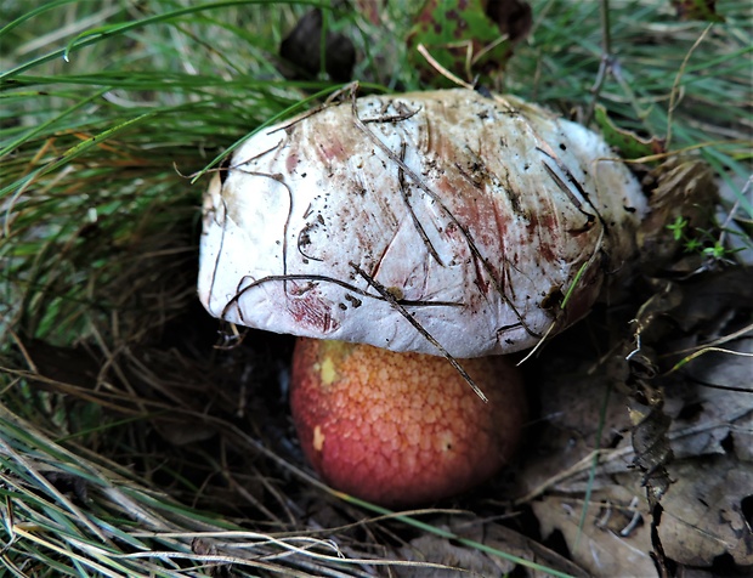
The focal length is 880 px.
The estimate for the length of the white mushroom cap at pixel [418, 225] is 10.9 centimetres.
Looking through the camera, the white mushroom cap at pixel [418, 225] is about 21.3 centimetres away.
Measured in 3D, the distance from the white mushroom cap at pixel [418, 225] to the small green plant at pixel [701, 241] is 9.0 centimetres.
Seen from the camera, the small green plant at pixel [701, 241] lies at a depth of 25.0 centimetres.
